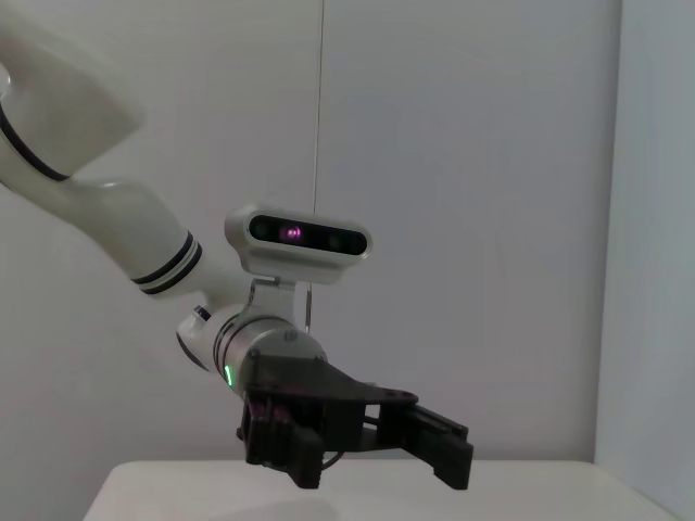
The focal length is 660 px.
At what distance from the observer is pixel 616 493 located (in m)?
0.710

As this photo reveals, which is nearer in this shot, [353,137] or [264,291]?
[264,291]

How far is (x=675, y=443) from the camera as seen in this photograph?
26.00 inches

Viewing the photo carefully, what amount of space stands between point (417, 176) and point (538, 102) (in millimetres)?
164

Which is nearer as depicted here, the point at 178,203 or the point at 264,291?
the point at 264,291

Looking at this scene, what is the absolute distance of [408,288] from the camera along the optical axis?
2.528ft

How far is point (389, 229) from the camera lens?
0.762 m

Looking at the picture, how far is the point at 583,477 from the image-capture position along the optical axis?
0.750 metres

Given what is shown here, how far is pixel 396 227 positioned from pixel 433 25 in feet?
0.757

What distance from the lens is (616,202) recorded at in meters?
0.769

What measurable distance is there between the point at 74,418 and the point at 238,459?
0.189 m

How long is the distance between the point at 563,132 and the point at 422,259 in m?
0.221

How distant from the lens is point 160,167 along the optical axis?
73.1 centimetres

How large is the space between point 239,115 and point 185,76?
7.0 cm

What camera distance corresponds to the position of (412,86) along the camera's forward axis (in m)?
0.750

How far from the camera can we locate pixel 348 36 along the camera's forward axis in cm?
73.8

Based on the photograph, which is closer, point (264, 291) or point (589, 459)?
point (264, 291)

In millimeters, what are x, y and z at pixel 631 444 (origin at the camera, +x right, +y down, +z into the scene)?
(303, 199, 727)

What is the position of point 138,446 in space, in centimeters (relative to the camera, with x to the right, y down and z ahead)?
(-24.6, 21.0, 75.5)

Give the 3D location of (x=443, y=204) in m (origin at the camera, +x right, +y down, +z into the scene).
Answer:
(0.103, -0.068, 0.766)

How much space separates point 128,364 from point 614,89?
0.642m
